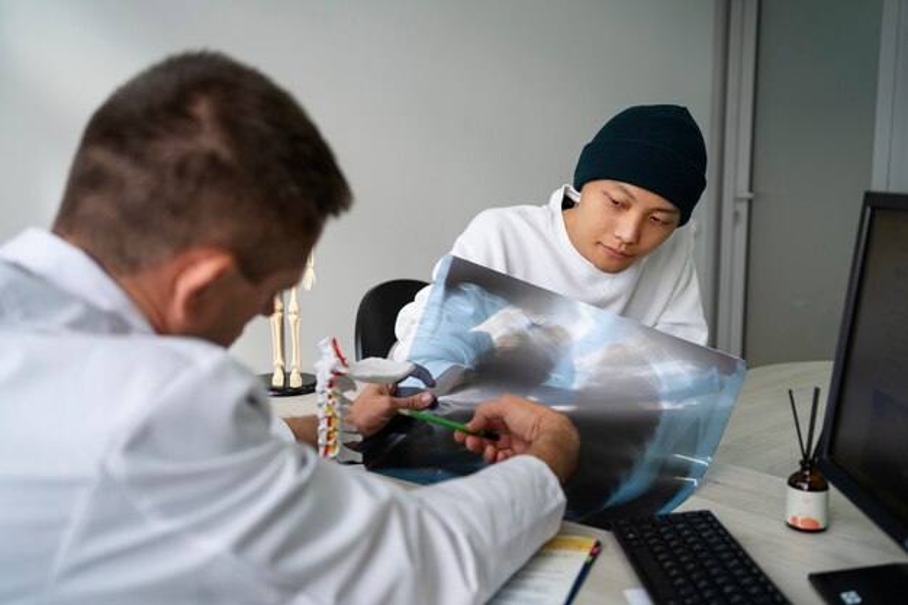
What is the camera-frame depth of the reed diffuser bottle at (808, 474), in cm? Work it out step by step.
Edges: (814, 387), (810, 532)
Real size across the view ≈ 18.1 cm
Size in the image = √((814 − 810)² + (532 − 387)²) = 145 px
Focal length ≈ 780 px
Distance from the camera = focal length × real size / size in the image = 780 × 18.1 / 145 = 97.4 cm
